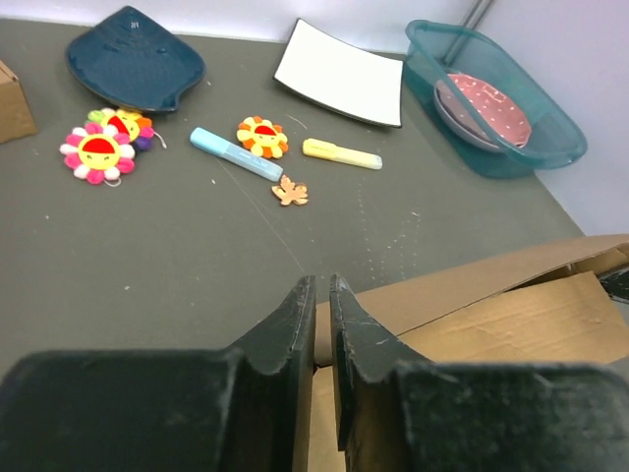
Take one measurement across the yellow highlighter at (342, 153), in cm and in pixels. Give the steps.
Actual span ≈ 11.7 cm
Endpoints: (303, 145), (381, 162)
Span in the image = √((381 - 303)² + (162 - 145)²) = 80 px
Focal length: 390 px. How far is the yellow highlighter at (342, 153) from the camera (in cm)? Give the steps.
Distance = focal length × actual span / span in the image = 390 × 11.7 / 80 = 57.0 cm
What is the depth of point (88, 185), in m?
0.395
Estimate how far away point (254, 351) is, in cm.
7.9
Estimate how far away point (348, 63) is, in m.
0.675
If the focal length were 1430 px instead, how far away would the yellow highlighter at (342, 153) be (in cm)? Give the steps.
Distance = focal length × actual span / span in the image = 1430 × 11.7 / 80 = 209.1 cm
